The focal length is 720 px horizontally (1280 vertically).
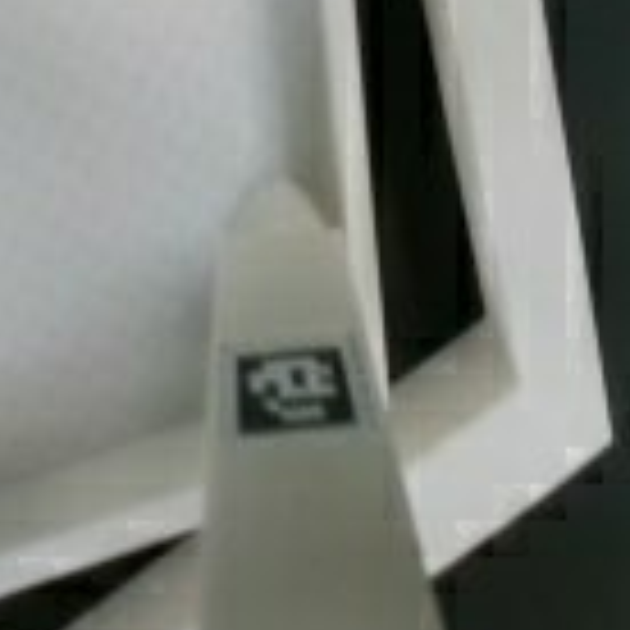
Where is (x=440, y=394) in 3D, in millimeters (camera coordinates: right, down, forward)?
(35, 13, 204)

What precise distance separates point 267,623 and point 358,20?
0.126m

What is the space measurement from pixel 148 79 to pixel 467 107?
84mm

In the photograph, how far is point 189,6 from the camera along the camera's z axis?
0.191m

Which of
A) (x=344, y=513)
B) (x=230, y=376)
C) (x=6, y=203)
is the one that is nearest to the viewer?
(x=344, y=513)

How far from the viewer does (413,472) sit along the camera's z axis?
0.193 m

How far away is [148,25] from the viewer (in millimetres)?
191

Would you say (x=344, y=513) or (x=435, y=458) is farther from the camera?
(x=435, y=458)

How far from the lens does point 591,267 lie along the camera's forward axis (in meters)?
0.217

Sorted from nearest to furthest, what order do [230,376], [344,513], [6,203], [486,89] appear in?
[344,513]
[230,376]
[486,89]
[6,203]

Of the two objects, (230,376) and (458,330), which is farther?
(458,330)

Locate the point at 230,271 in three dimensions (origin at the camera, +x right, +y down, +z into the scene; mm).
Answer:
(-19, -6, 165)

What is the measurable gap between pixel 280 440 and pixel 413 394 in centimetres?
9.7

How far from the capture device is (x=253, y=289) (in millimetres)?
159

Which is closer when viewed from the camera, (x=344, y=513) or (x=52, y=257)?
(x=344, y=513)

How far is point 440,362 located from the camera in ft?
0.696

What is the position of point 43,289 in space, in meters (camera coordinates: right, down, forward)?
(-0.077, -0.004, 0.201)

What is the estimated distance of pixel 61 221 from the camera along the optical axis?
19.8cm

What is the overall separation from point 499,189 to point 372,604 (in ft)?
0.340

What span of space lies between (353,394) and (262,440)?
18mm

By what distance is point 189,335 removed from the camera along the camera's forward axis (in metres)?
0.208

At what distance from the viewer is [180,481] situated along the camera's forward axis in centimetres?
19.7

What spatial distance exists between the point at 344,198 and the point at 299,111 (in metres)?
0.027
